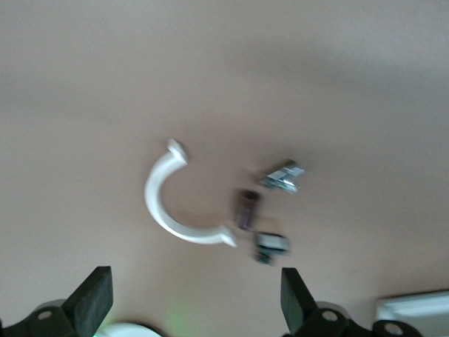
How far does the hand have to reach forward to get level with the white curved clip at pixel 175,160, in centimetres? In the gripper's forward direction, the gap from the tips to the white curved clip at pixel 175,160 measures 26.0 cm.
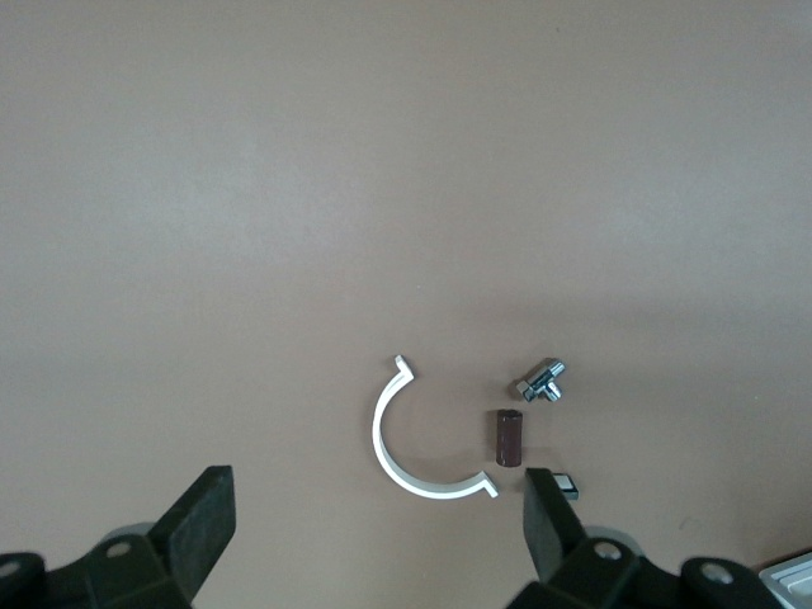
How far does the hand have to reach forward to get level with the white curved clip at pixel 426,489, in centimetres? In the gripper's forward direction, the gap from the tips to the white curved clip at pixel 426,489 measures 40.1 cm.
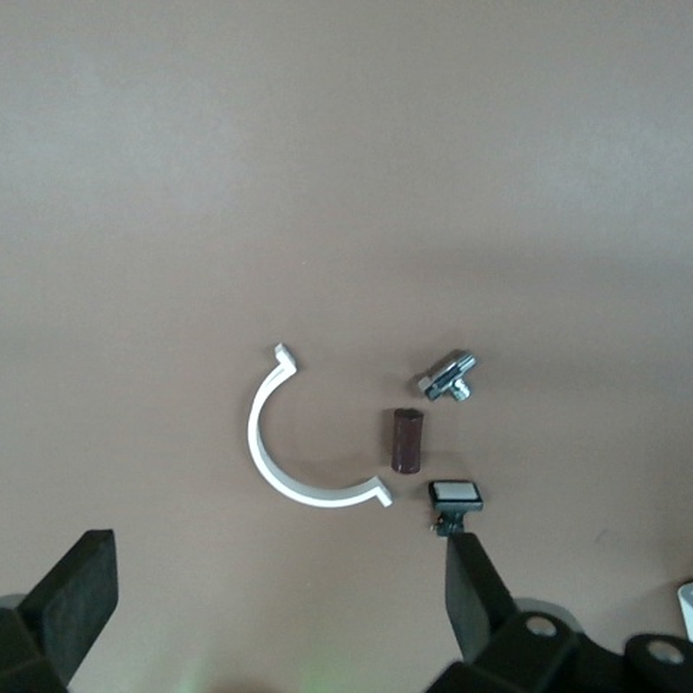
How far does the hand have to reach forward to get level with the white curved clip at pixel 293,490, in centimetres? In the gripper's forward direction, the gap from the tips to the white curved clip at pixel 293,490 measures 40.5 cm.
